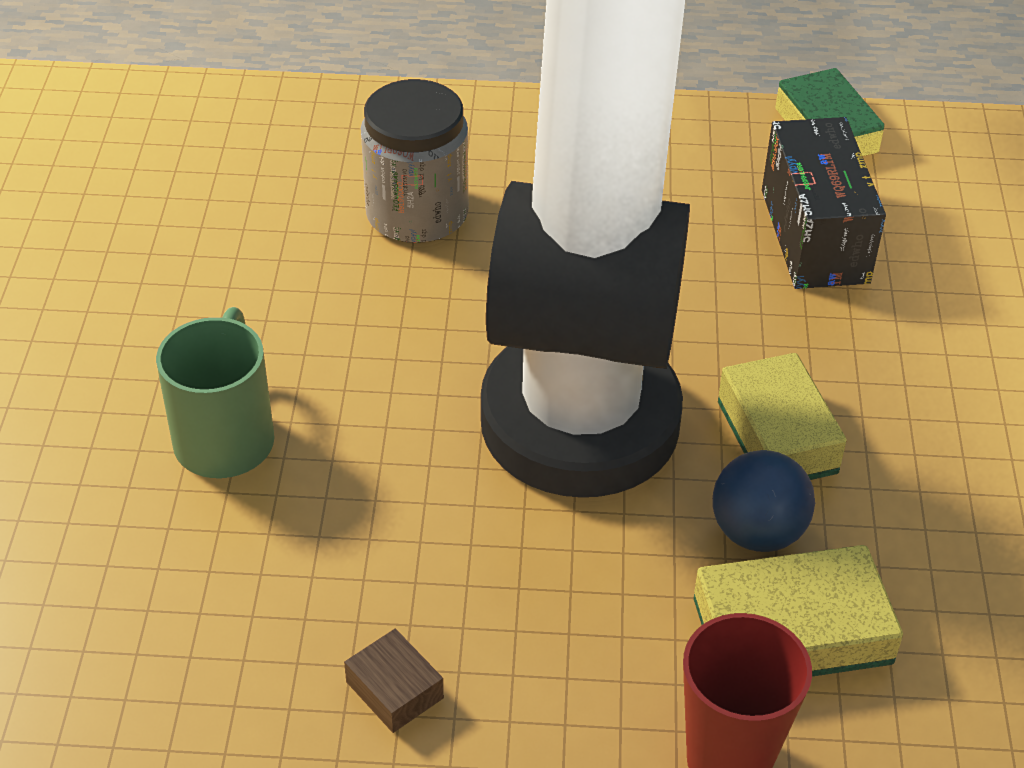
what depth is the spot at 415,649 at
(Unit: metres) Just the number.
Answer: 1.055
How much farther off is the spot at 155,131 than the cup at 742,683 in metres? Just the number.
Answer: 0.425
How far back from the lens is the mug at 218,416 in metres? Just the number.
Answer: 1.133
